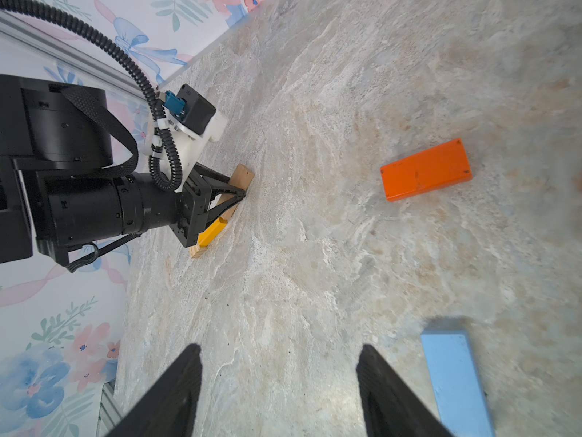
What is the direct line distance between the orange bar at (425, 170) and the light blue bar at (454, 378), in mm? 142 mm
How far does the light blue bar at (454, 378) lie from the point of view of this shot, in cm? 17.3 cm
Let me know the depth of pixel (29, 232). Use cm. 16.9 cm
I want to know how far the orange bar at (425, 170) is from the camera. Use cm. 20.2 cm
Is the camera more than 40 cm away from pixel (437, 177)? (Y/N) N
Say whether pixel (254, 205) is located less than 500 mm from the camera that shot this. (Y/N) Y
